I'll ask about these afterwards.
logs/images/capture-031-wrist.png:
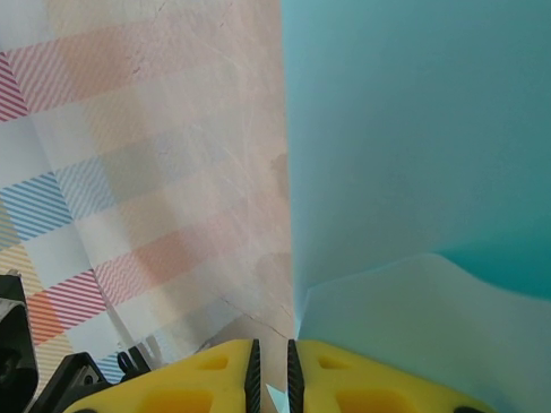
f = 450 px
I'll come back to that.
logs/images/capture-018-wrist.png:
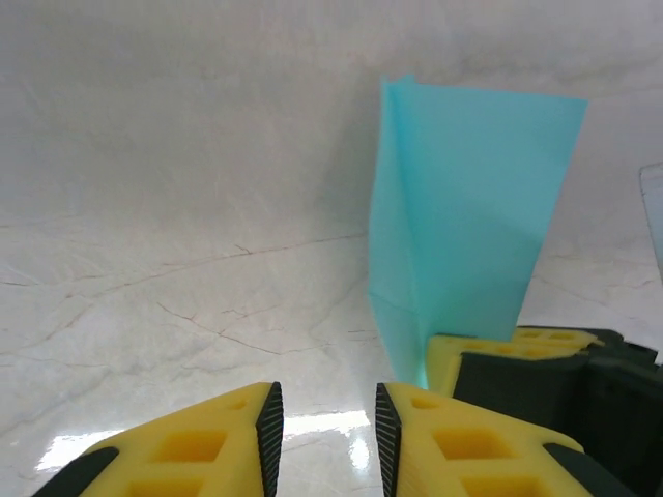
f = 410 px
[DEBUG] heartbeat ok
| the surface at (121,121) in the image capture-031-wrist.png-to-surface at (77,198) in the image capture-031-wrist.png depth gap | 278 millimetres |
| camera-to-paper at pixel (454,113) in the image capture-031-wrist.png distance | 48 millimetres |
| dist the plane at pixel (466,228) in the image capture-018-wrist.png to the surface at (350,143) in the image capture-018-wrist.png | 71 millimetres |
